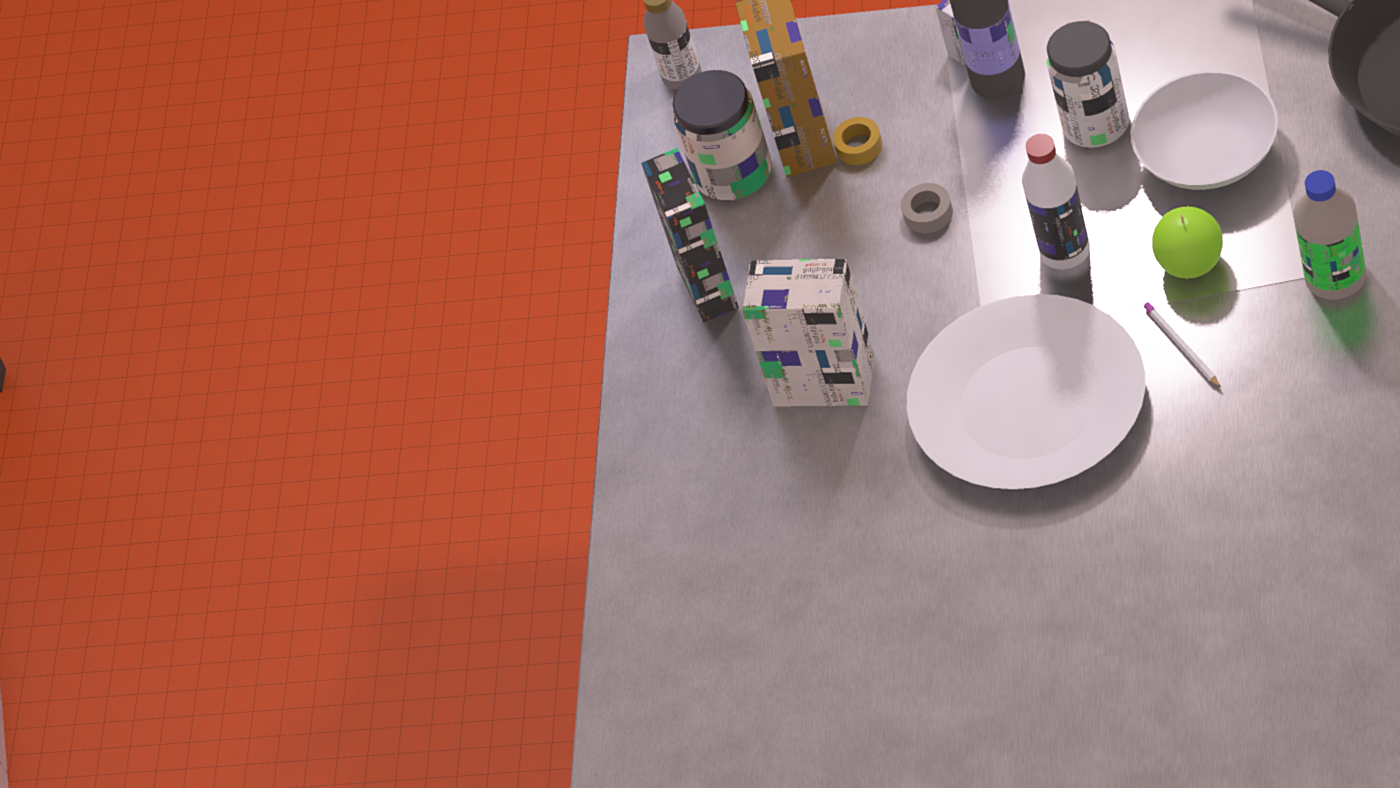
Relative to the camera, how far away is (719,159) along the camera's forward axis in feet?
16.776

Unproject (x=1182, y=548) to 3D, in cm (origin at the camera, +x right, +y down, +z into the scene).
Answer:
(47.7, 15.3, 478.7)

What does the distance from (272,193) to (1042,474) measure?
1731 mm

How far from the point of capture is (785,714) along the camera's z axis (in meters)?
4.767

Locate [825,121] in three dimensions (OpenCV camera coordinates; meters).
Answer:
(0.133, -0.289, 5.136)

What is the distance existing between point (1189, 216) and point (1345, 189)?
183 millimetres

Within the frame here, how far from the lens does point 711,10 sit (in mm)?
6325

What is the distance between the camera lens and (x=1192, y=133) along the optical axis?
5092 millimetres

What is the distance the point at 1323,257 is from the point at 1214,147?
24.8 centimetres

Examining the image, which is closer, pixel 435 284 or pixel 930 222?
pixel 930 222

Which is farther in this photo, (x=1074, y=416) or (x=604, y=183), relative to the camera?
(x=604, y=183)

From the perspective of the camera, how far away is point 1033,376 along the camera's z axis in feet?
16.228

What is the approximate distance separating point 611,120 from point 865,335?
1345 millimetres

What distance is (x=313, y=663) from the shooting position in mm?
5828

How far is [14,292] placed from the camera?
628.4 cm

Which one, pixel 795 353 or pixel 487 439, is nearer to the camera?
pixel 795 353

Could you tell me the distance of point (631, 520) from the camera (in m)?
4.948
